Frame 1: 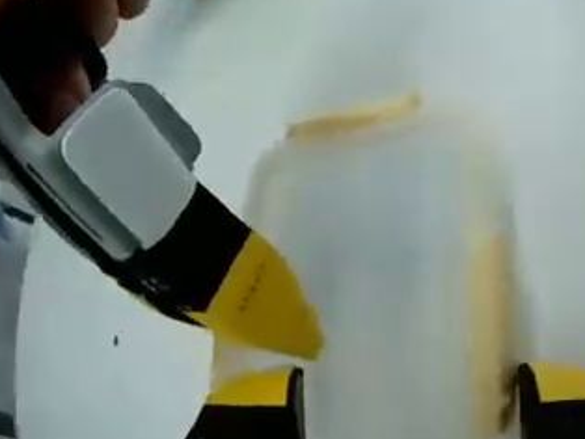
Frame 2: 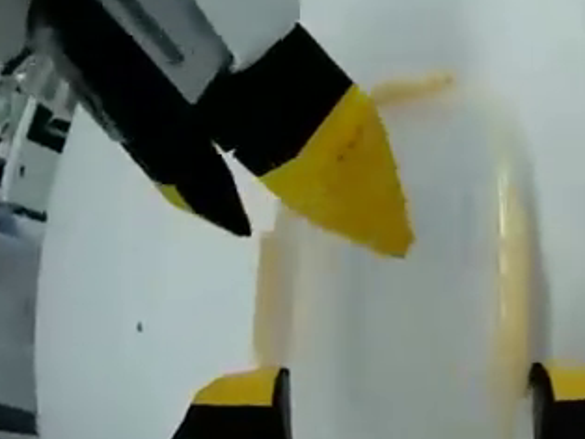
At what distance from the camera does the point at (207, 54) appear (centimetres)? About 7.1 cm.
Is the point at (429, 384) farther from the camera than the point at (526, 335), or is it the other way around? The point at (429, 384).
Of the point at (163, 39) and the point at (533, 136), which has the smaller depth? The point at (163, 39).
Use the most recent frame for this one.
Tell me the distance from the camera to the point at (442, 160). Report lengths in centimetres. About 21.1 cm.
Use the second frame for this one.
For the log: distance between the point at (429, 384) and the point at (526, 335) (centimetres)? About 5.8 cm.
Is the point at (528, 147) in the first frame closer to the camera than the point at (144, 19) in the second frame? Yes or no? No.
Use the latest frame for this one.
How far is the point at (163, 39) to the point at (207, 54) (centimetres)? About 1.1 cm.
